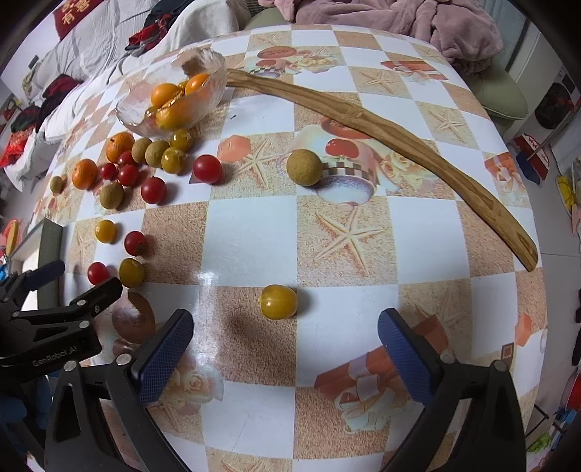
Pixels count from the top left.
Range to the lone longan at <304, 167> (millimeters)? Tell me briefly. The lone longan at <304, 167> lies at roughly 140 mm from the camera.
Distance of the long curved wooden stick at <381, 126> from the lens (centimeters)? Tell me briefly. Looking through the camera, the long curved wooden stick at <381, 126> is about 15.5 cm away.
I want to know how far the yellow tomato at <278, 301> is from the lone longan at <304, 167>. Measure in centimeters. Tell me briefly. From the yellow tomato at <278, 301> to the lone longan at <304, 167> it is 8.6 cm.
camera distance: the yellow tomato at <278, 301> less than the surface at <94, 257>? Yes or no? yes
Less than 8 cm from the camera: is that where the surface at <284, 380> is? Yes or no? no
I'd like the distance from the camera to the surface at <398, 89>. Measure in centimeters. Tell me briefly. The estimated depth of the surface at <398, 89> from the camera is 18.0 cm.
